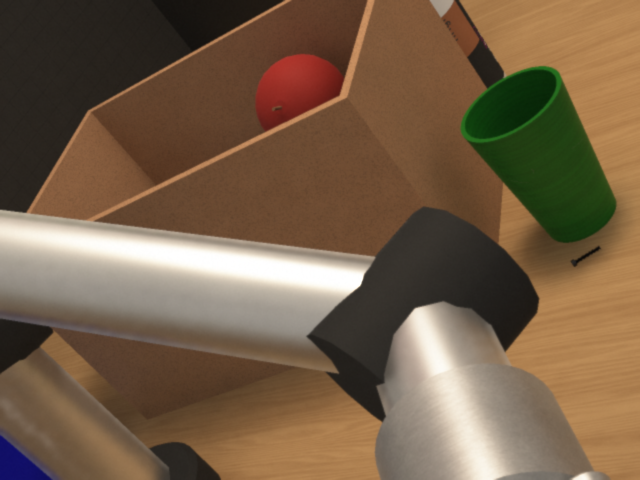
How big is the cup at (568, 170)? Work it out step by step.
Actual size: about 10.9 cm
Edge pixels: (494, 85), (609, 218)
Size in pixels = sqrt((609 - 494)^2 + (218 - 85)^2) = 176 px
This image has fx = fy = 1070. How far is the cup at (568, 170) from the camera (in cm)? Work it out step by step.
Depth = focal length * actual size / size in pixels = 1070 * 10.9 / 176 = 66.3 cm
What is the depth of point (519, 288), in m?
0.437
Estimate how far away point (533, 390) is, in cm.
37.3
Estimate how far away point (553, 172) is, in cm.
63.2
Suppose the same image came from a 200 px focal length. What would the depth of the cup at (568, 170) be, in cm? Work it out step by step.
Depth = focal length * actual size / size in pixels = 200 * 10.9 / 176 = 12.4 cm
